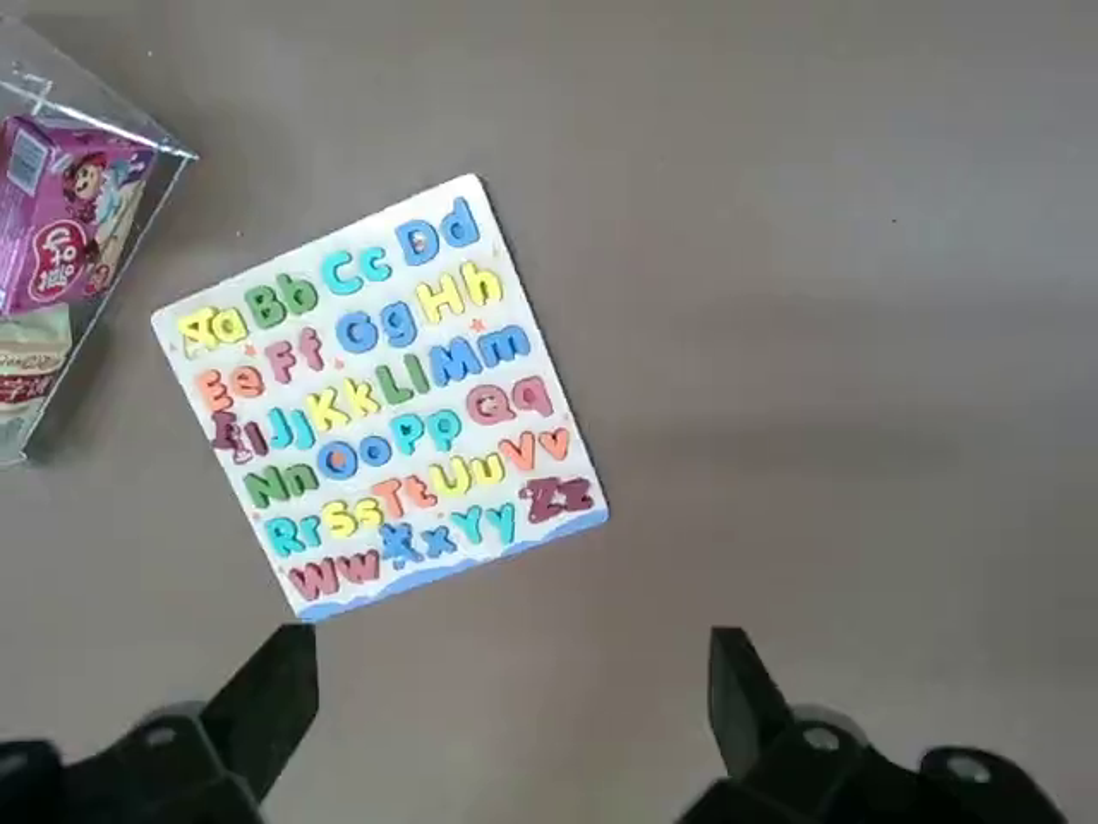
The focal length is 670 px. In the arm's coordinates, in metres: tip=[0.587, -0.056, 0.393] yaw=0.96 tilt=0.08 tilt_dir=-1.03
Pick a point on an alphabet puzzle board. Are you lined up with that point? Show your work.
Alphabet puzzle board: pixel (378, 395)
Spot straight below the gripper: (566, 385)
Error right in the picture ≈ -0.156 m
Error up in the picture ≈ -0.009 m
Picture right, in the arm's axes = (cos(yaw), sin(yaw)) = (cos(0.96), sin(0.96)) = (0.574, 0.819)
Picture up, in the arm's axes = (-sin(yaw), cos(yaw)) = (-0.819, 0.574)
Move = error right × picture right + error up × picture up = -0.156 × (0.574, 0.819) + (-0.009) × (-0.819, 0.574) = (-0.082, -0.133) m
Target = tip + move = (0.587, -0.056) + (-0.082, -0.133) = (0.505, -0.189) m
Length of the move = √((-0.082)² + (-0.133)²) = 0.156 m
Lined up (within 0.02 m)? 0.156 ≥ 0.02, so no
